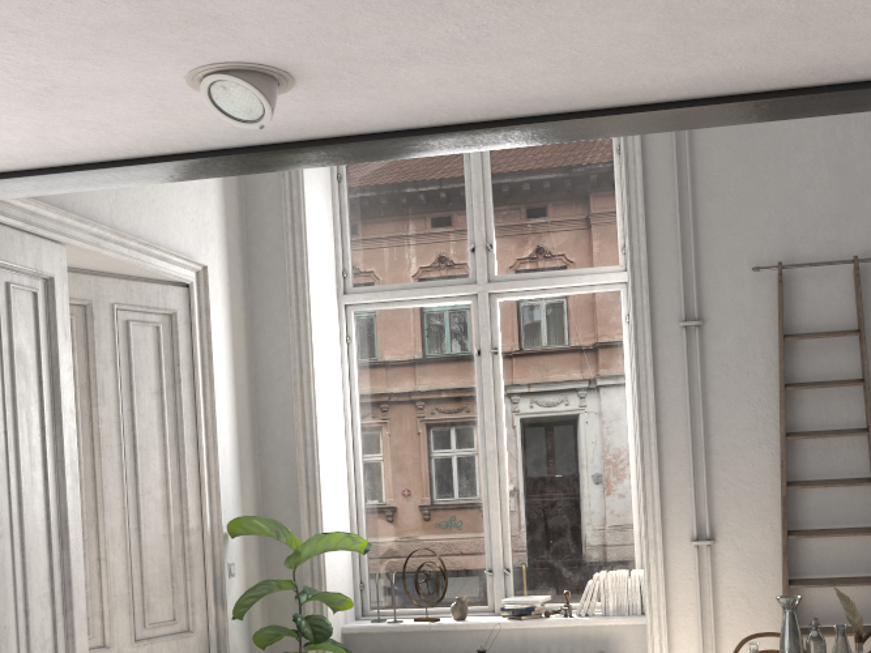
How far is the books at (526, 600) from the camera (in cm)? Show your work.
Opposite edges: (501, 601), (551, 599)
Actual size ≈ 28.6 cm
Size in pixels = √((551 − 501)² + (601 − 599)²) = 50 px
Focal length ≈ 1160 px
Depth = focal length × actual size ÷ size in pixels = 1160 × 28.6 ÷ 50 = 663.5 cm
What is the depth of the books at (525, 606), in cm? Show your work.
Opposite edges: (501, 606), (544, 607)
Actual size ≈ 24.5 cm
Size in pixels = √((544 − 501)² + (607 − 606)²) = 43 px
Depth = focal length × actual size ÷ size in pixels = 1160 × 24.5 ÷ 43 = 660.9 cm
